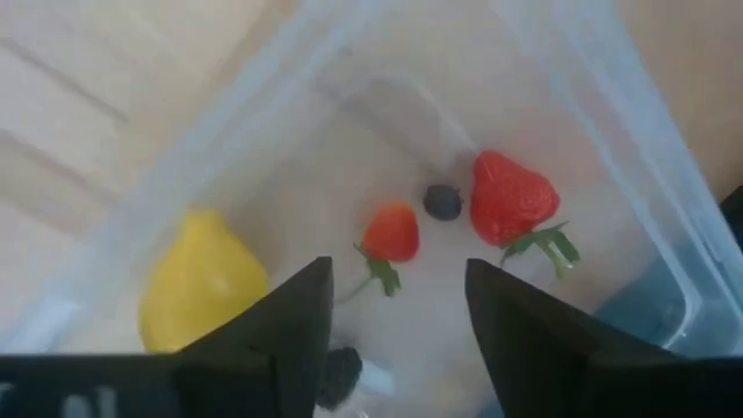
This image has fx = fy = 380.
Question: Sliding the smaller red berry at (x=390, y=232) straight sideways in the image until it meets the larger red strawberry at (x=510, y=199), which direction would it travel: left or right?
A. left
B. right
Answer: B

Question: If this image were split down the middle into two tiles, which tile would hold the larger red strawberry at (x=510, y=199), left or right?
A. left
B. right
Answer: B

